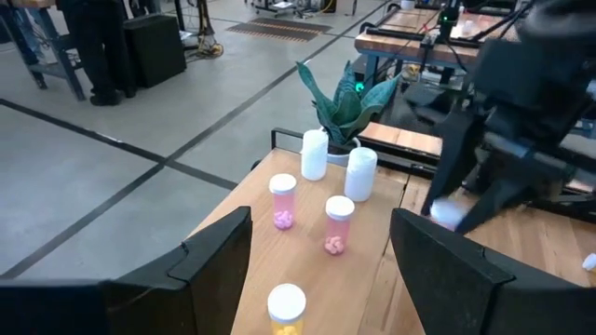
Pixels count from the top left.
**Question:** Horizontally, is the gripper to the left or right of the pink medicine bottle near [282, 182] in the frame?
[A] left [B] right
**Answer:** [B] right

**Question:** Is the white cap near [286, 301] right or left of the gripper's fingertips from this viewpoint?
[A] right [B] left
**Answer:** [B] left

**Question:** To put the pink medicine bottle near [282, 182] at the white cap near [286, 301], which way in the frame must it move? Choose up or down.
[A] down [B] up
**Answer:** [A] down

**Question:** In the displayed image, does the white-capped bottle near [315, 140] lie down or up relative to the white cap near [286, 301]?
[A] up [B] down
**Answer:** [A] up

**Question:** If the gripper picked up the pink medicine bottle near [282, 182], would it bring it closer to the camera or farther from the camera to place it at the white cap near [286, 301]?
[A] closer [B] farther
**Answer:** [A] closer

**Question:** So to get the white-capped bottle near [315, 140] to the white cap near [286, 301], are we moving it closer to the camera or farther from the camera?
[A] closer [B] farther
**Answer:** [A] closer

